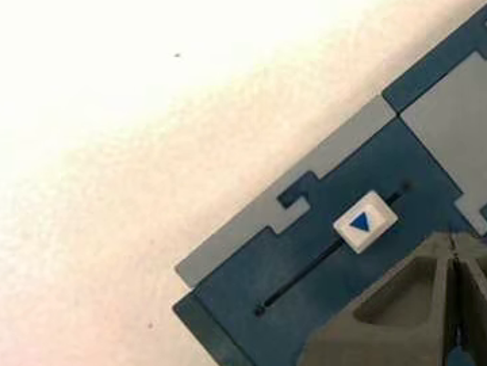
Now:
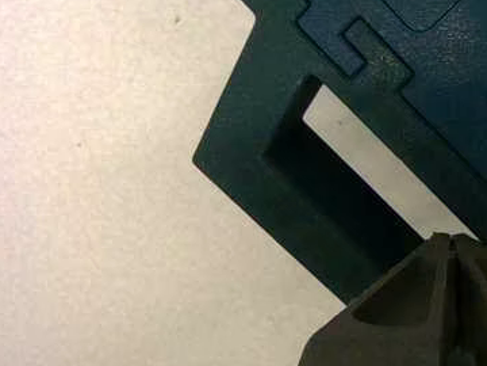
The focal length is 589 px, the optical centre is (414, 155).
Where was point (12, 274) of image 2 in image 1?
out of view
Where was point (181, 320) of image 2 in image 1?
out of view
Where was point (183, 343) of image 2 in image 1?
out of view
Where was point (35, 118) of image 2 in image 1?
out of view
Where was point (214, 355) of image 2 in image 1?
out of view
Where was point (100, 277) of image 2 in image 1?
out of view
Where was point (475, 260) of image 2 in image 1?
on the gripper
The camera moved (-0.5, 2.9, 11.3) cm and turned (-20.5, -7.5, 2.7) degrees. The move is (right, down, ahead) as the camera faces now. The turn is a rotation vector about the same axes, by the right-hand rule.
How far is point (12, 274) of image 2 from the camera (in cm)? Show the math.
In image 1: out of view, so can't triangulate
Estimated depth ≈ 26.2 cm
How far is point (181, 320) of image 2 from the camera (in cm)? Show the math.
In image 1: out of view, so can't triangulate
Estimated depth ≈ 26.1 cm
